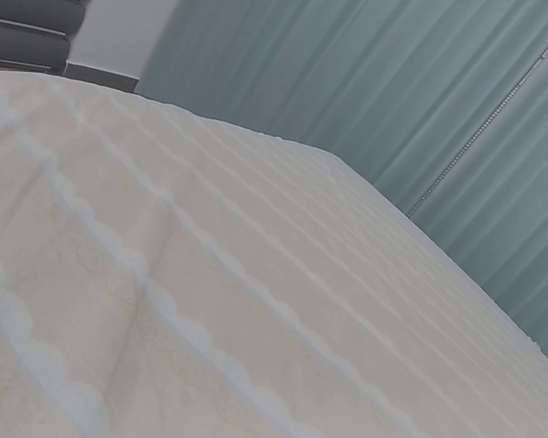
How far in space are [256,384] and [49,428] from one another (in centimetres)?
10.4

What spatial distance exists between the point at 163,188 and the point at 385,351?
24.1cm

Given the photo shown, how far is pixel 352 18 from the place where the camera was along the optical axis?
1.391 m

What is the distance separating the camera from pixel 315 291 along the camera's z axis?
295mm

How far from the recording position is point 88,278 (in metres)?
0.168

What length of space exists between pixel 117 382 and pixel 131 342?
0.077 feet

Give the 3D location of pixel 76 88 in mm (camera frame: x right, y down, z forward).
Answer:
(-231, -160, 377)

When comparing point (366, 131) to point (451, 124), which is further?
point (366, 131)

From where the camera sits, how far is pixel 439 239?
126.2cm

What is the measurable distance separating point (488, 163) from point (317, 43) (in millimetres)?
882

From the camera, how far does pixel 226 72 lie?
172.1 cm

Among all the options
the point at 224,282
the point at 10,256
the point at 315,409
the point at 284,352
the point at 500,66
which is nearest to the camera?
the point at 10,256

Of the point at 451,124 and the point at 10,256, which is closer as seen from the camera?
the point at 10,256

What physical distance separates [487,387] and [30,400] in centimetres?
45.6

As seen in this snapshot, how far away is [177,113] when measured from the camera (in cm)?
51.8

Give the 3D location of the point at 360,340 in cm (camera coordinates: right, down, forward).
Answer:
(7.2, 10.0, 26.7)

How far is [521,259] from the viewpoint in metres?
1.116

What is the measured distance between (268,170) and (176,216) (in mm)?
277

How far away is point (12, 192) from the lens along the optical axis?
0.186m

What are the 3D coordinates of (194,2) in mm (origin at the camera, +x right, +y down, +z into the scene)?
(-449, -1211, 1793)

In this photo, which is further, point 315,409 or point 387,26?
point 387,26

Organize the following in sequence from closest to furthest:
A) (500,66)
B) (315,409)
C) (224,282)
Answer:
(315,409)
(224,282)
(500,66)

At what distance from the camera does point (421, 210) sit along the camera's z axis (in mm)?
1290
